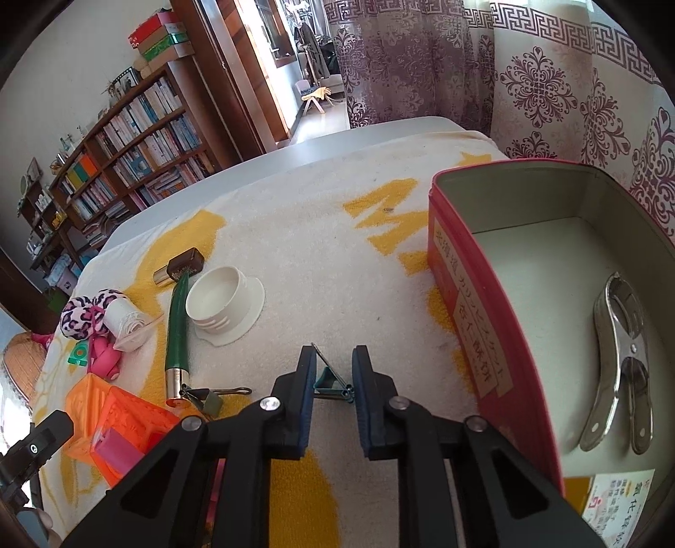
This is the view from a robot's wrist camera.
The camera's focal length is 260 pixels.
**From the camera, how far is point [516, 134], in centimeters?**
Depth: 30.3 cm.

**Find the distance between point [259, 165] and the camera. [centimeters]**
37.6 cm from the camera.

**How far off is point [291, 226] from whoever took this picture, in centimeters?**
Maybe 23.0 cm.

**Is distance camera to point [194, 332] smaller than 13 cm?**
Nope.

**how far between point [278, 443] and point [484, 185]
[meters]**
Best guess: 0.171 m.

